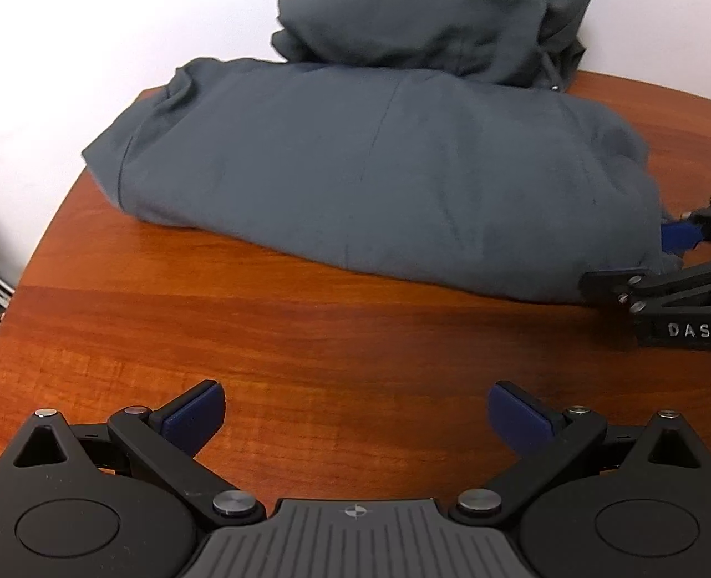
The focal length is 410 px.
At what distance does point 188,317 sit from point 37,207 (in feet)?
2.71

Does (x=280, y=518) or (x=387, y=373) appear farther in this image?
(x=387, y=373)

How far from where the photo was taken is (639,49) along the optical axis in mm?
371

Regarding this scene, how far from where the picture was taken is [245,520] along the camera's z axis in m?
0.06

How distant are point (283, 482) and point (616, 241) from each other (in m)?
0.25

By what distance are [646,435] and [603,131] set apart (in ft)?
0.89

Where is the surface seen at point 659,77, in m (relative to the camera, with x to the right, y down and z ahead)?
(0.415, -0.287, 0.393)

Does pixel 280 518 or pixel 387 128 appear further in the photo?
pixel 387 128

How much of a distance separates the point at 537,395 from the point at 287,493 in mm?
164

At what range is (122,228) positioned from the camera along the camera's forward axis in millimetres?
360

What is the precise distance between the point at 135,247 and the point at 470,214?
0.955ft

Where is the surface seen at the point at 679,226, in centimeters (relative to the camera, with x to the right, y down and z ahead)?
(22.2, -4.2, 21.6)

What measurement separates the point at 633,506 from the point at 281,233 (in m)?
0.26

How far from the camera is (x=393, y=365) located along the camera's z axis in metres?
0.26

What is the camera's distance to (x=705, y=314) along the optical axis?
0.13 metres

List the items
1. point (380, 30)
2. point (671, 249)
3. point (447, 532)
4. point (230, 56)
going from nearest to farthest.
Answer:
point (447, 532), point (671, 249), point (380, 30), point (230, 56)

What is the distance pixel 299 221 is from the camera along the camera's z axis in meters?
0.28

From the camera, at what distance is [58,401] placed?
26.6 centimetres

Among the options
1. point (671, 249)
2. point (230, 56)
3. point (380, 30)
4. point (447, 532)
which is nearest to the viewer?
point (447, 532)

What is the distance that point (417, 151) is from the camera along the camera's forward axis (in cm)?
26.1

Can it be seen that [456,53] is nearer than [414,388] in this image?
No

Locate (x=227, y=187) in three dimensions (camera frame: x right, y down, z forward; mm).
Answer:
(-93, -73, 284)

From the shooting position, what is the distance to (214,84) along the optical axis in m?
0.34
